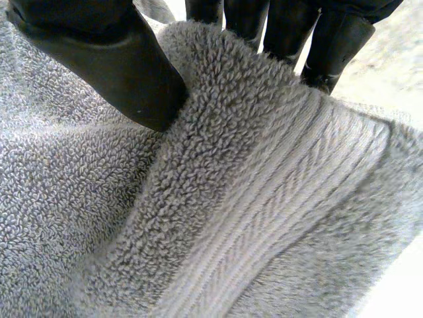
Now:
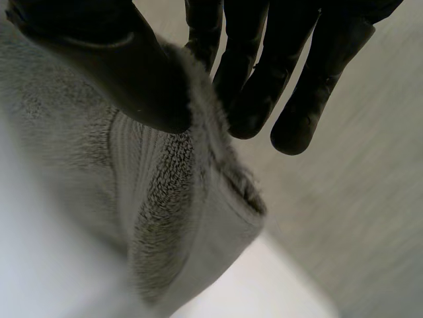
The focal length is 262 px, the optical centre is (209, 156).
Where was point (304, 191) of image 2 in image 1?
out of view
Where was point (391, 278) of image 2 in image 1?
out of view
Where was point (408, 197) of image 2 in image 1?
out of view
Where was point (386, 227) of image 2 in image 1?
out of view
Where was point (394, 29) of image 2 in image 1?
out of view
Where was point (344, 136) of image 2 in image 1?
out of view
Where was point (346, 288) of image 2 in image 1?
out of view
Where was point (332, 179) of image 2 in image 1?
out of view
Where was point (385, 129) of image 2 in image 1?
out of view
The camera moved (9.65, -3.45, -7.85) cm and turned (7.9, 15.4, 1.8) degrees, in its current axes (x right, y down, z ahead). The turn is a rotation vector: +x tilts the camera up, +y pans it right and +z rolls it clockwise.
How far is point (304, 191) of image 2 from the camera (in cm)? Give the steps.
Match in image 1: out of view, so can't triangulate
Estimated depth ~ 64.6 cm
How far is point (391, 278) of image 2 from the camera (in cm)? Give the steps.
Match in image 1: out of view, so can't triangulate
Estimated depth ~ 57.5 cm
